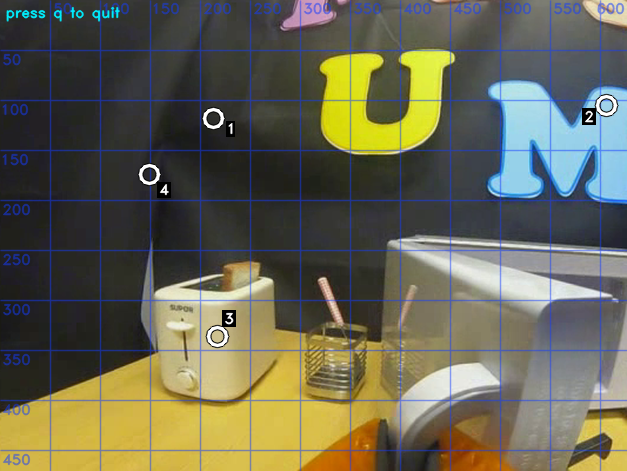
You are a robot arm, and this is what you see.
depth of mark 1 955 mm.
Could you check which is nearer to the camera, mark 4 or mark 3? Mark 3.
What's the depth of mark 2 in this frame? 585 mm.
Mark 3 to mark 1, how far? 704 mm.
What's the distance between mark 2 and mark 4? 1093 mm.
